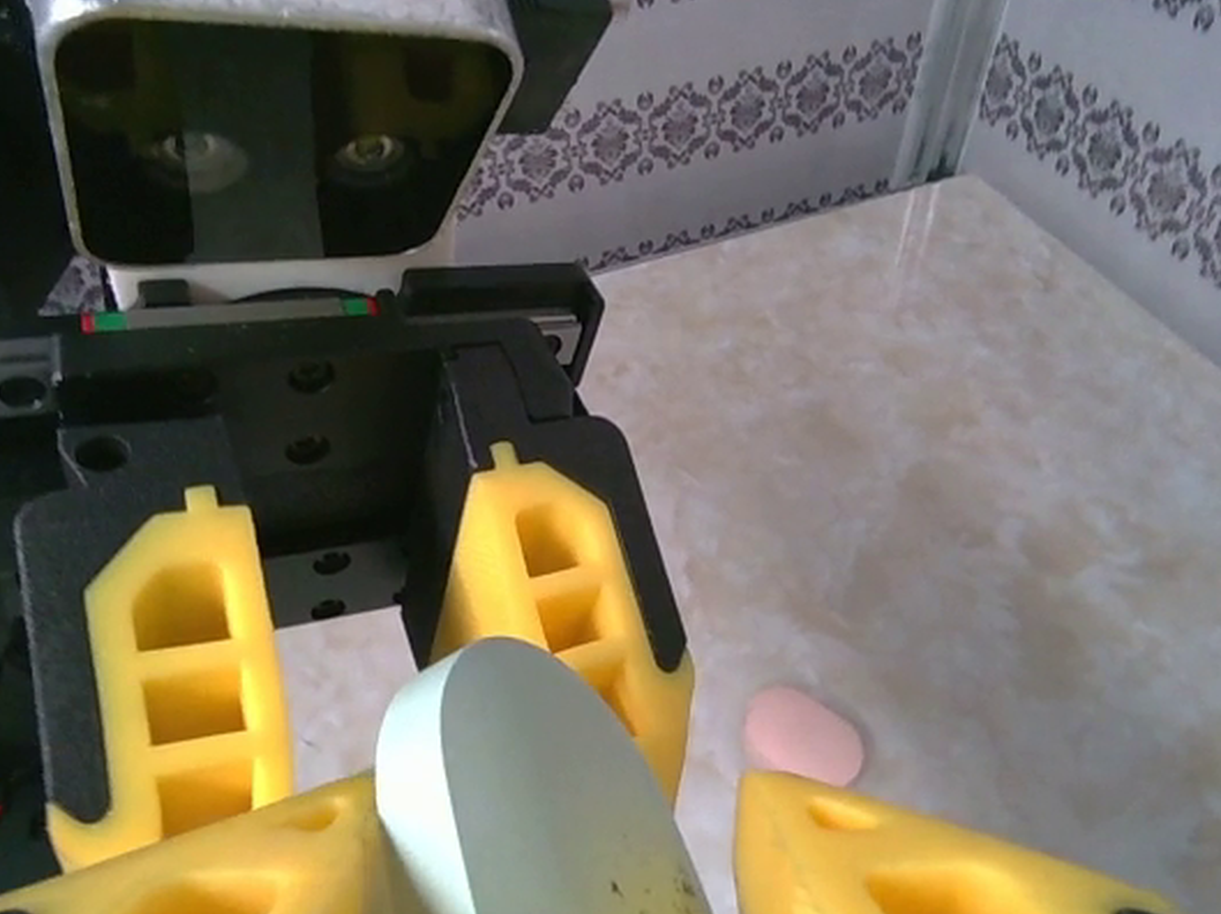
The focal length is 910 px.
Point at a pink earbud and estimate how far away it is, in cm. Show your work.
Position in the image: (802, 732)
Edge pixels: (743, 720), (865, 746)
Apparent size = sqrt((865 - 743)^2 + (746 - 720)^2) = 125 px
Real size: about 5.7 cm
Distance = focal length * real size / apparent size = 910 * 5.7 / 125 = 41.5 cm
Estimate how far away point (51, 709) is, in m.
0.096
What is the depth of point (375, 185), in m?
0.099
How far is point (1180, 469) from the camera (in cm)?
55.2
